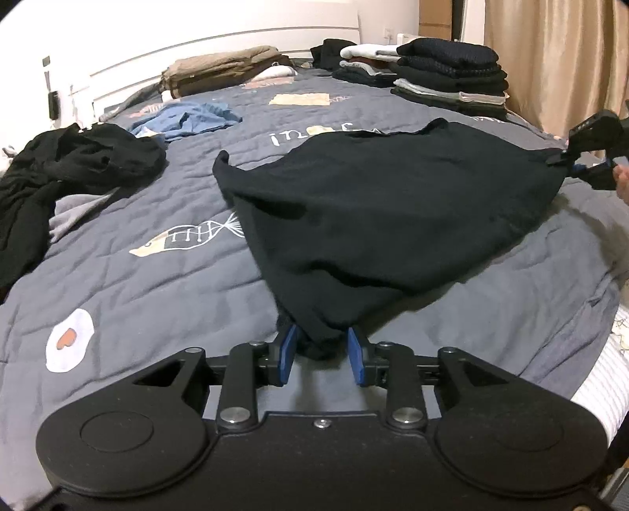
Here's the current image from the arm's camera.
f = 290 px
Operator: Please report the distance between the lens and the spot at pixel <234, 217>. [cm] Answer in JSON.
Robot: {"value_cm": 33.1}
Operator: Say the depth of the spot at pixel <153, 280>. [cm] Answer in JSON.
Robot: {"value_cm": 24.9}
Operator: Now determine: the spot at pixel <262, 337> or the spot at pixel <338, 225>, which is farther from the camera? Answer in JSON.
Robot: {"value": "spot at pixel <338, 225>"}
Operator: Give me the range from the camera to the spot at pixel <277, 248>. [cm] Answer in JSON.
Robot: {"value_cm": 23.4}
